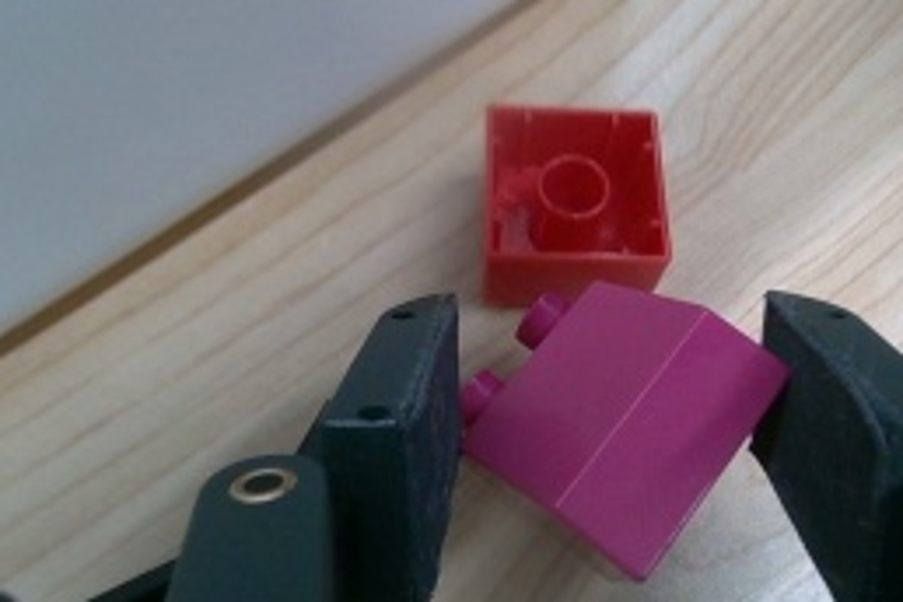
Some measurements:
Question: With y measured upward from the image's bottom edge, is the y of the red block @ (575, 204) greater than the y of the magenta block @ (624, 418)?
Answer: Yes.

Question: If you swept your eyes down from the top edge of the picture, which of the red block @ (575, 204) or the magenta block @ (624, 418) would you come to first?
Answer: The red block.

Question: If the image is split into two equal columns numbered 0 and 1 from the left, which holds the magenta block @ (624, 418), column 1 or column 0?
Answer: Column 1.

